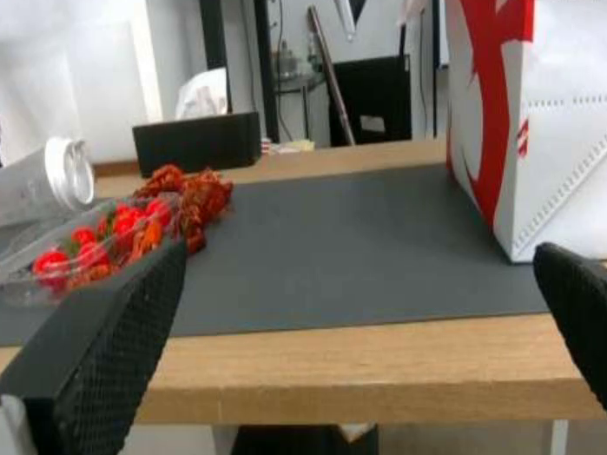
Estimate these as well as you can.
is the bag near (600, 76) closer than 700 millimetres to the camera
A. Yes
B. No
A
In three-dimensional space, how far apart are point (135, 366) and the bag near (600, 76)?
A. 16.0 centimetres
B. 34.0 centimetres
B
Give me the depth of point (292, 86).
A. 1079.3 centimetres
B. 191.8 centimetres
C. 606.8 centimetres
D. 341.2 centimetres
B
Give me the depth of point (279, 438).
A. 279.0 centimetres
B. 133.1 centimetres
B
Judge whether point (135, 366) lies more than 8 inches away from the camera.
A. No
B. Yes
A
